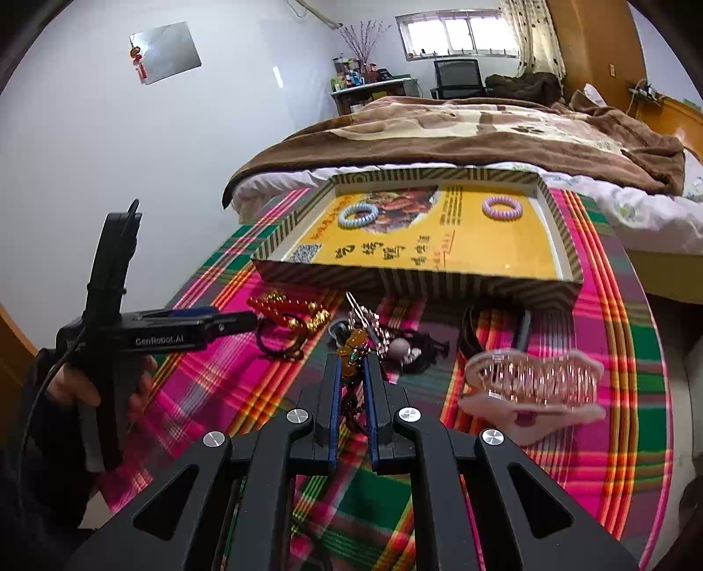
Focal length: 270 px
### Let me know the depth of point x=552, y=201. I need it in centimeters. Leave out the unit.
23.1

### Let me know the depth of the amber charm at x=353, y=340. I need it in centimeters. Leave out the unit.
14.4

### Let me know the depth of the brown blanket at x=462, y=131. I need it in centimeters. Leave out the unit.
74.0

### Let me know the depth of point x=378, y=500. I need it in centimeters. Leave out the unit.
12.4

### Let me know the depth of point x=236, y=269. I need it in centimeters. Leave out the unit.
35.3

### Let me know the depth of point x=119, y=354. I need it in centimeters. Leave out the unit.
12.4

